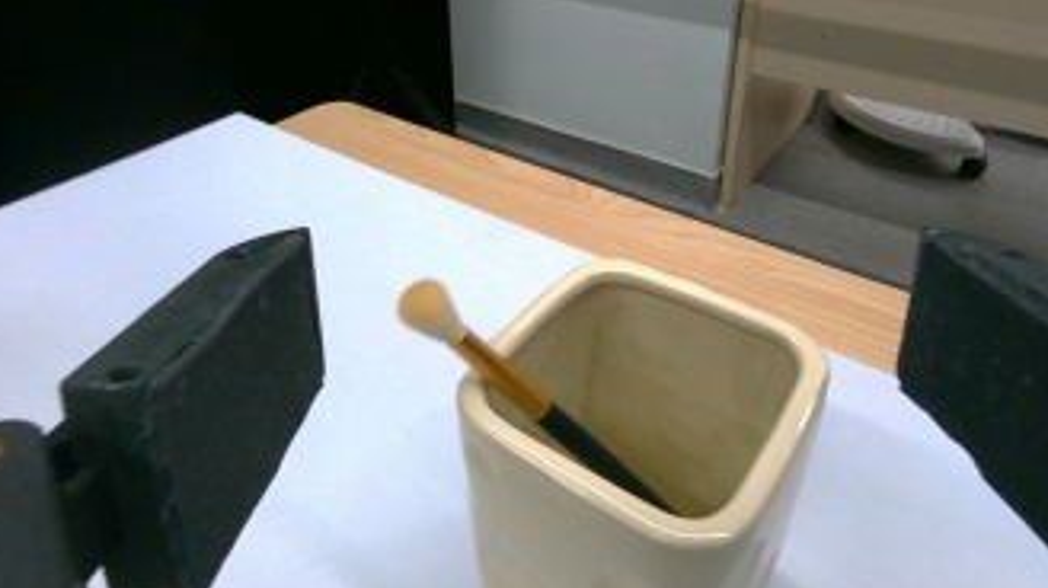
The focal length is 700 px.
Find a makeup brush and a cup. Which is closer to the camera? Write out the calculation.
Makeup brush: pixel (426, 311), depth ≈ 16.6 cm
Cup: pixel (682, 372), depth ≈ 22.7 cm
Comparison: 16.6 < 22.7
Answer: makeup brush
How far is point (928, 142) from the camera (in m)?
1.66
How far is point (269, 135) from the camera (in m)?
0.55
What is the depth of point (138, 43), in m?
1.29
